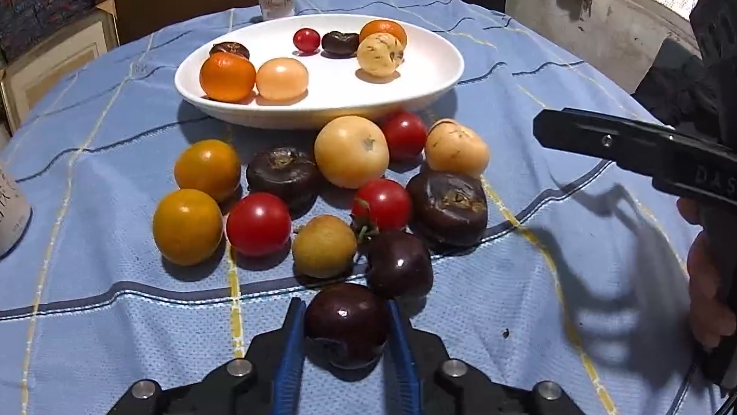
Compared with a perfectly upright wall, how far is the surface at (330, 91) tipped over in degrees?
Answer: 88
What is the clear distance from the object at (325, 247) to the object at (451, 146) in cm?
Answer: 6.6
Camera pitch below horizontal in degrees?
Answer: 48
